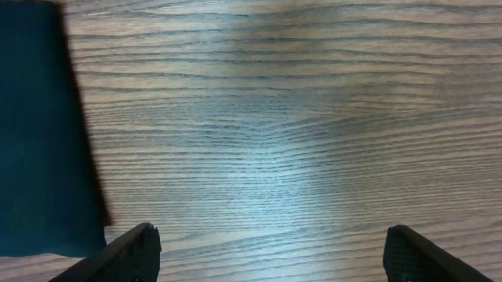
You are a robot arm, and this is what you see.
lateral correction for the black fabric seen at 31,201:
Left.
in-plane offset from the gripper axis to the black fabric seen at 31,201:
0.165 m to the left, 0.066 m down.
